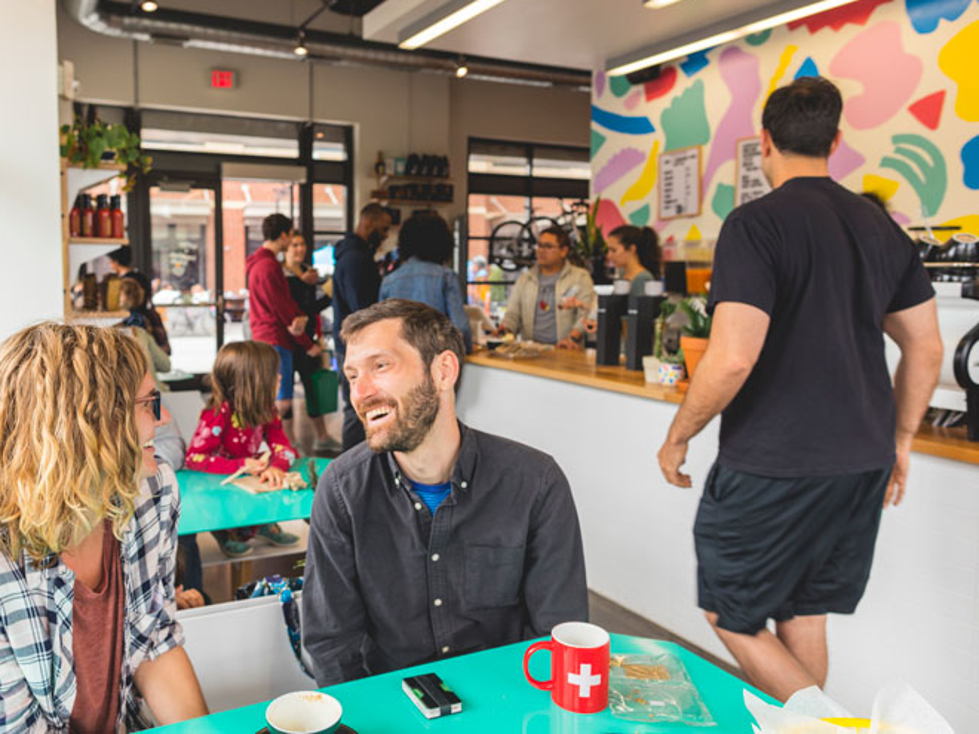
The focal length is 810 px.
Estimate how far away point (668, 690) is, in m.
1.243
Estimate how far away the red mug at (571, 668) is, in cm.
113.8
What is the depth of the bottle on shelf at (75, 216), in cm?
421.9
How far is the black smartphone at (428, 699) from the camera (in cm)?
122.1
